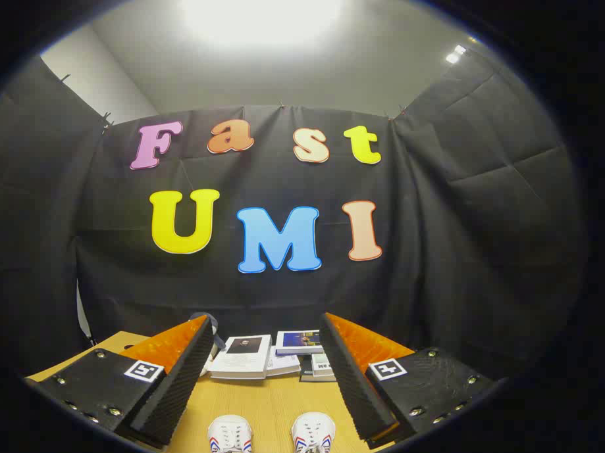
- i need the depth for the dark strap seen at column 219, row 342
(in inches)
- 22.6 inches
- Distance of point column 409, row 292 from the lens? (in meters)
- 0.877 meters
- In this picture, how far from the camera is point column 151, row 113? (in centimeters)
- 182.6 centimeters
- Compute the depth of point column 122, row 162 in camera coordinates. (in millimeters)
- 796 millimeters
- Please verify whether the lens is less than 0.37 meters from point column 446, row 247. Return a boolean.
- False
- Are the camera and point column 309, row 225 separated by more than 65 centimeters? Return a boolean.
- True
